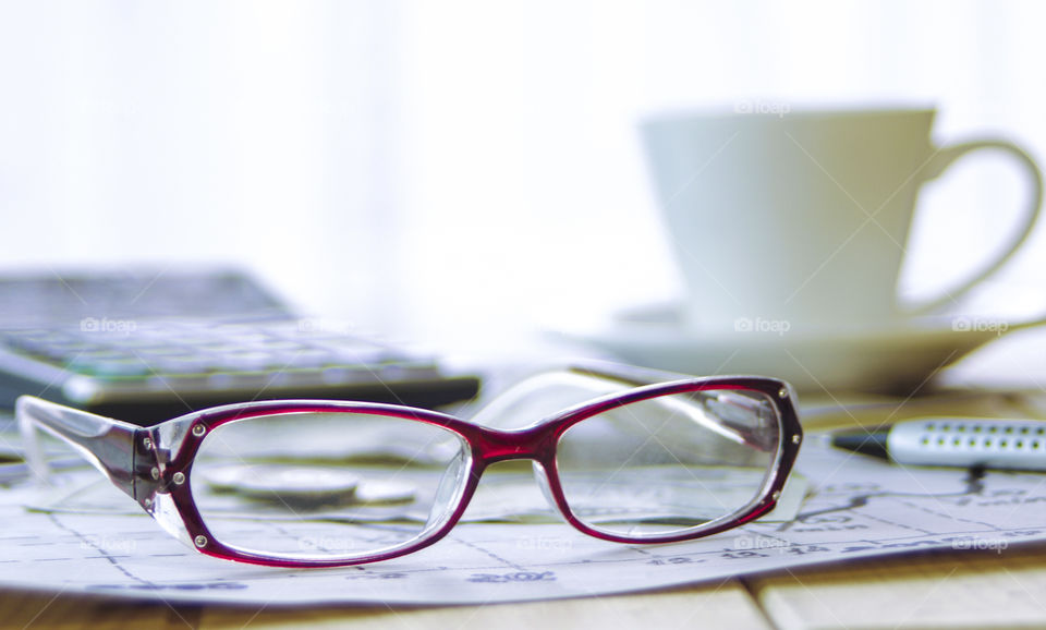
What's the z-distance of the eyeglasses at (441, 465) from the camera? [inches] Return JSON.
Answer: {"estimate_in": 14.1}
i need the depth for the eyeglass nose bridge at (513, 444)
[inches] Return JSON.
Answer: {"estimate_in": 12.7}
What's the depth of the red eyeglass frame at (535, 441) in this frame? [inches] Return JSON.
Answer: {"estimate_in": 12.8}
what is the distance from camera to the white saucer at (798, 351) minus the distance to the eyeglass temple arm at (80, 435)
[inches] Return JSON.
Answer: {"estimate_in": 4.6}
